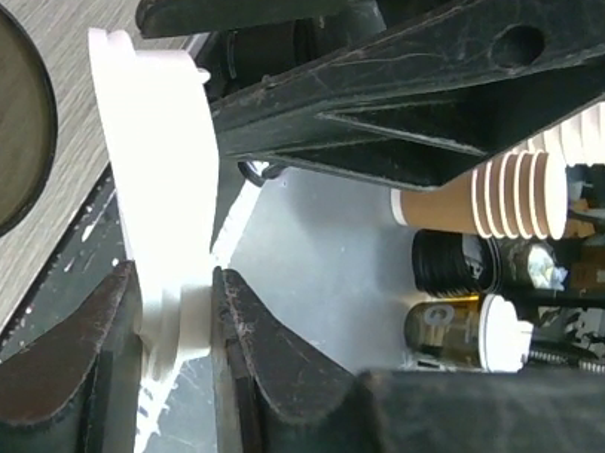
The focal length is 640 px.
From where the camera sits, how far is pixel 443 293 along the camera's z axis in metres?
0.789

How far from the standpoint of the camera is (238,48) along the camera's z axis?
451 mm

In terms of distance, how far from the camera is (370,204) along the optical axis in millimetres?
701

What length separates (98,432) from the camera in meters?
0.070

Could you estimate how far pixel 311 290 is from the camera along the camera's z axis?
0.584 meters

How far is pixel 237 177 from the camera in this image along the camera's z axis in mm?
482

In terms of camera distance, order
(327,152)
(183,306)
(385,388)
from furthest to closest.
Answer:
(327,152) → (183,306) → (385,388)

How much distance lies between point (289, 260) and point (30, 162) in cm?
34.5

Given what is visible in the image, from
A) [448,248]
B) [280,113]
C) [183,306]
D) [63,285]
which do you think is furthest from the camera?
[448,248]

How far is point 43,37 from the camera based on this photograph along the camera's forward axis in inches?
12.85

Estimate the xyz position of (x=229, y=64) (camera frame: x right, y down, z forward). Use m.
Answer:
(-0.053, -0.116, 0.453)

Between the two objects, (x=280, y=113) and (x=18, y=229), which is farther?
(x=18, y=229)

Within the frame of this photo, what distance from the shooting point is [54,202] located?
1.096 feet

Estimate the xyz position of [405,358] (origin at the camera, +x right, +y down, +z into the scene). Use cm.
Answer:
(11.1, 14.9, 76.9)

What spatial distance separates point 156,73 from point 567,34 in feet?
0.254

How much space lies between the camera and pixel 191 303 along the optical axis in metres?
0.127

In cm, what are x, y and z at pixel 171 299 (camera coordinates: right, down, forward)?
(-2.6, 1.4, 12.4)

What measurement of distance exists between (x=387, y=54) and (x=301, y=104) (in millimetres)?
21

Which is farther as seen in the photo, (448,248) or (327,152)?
(448,248)

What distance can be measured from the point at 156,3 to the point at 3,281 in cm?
20.4

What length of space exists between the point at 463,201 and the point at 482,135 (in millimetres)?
533

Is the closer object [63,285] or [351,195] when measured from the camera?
[63,285]

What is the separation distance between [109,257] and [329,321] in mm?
285
